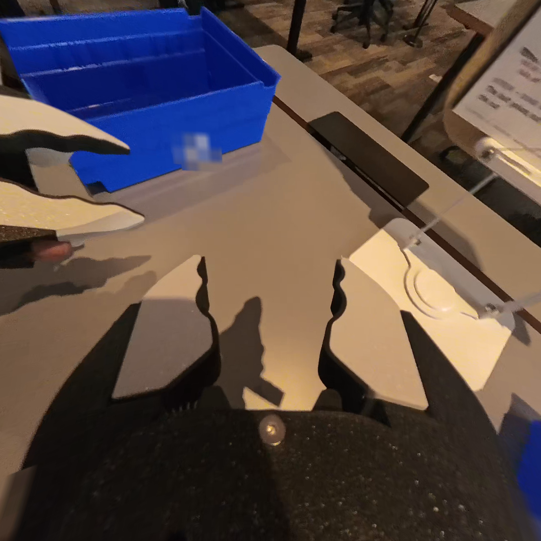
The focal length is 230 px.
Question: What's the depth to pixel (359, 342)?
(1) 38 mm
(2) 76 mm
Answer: 2

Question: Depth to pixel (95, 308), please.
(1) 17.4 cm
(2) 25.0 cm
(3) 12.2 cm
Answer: 2

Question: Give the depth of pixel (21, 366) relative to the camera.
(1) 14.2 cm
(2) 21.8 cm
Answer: 2

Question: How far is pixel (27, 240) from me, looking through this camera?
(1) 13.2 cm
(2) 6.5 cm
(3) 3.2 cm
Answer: 1

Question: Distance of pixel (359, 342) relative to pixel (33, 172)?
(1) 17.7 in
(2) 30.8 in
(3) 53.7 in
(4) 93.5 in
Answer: 1

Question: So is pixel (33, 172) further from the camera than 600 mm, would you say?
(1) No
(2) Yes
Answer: 1

